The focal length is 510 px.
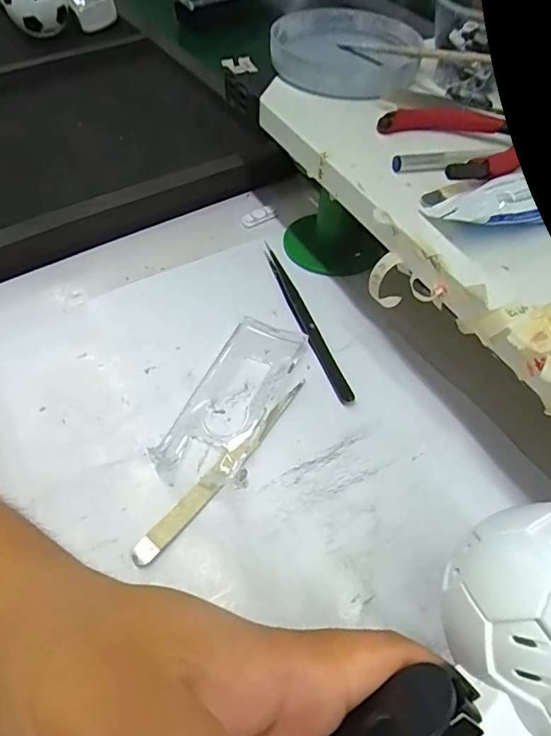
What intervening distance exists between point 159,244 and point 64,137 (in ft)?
1.12

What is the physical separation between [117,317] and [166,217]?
104mm

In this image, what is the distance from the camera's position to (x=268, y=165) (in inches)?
15.77

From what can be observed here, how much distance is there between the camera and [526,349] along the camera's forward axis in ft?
0.65

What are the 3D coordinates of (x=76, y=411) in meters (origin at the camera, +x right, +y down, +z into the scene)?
(-0.110, 0.024, 0.280)

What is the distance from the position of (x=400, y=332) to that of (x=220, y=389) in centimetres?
11.8

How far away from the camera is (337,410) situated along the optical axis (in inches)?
11.10

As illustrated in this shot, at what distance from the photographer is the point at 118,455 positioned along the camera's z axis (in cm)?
26.4

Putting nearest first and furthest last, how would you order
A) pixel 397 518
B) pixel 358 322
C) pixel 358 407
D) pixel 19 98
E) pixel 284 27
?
1. pixel 397 518
2. pixel 358 407
3. pixel 358 322
4. pixel 284 27
5. pixel 19 98

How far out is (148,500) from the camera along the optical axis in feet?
0.82

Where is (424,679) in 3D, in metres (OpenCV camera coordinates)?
(0.039, 0.081, 0.133)

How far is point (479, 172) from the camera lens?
0.24 meters

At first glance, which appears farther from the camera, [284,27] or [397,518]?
[284,27]

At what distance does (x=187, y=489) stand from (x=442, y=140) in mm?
241

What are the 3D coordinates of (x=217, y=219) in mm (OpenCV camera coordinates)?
(-45, -114, 393)

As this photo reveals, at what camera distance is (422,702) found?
12.8 cm

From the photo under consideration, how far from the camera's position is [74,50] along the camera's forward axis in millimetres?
535

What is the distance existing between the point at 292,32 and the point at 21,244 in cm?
24.6

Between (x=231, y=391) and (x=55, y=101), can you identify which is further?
(x=55, y=101)

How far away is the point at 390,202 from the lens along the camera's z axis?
254 millimetres

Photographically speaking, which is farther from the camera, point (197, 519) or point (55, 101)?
point (55, 101)

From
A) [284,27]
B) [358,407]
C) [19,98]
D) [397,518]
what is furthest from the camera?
[19,98]

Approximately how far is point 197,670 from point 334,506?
0.14 metres
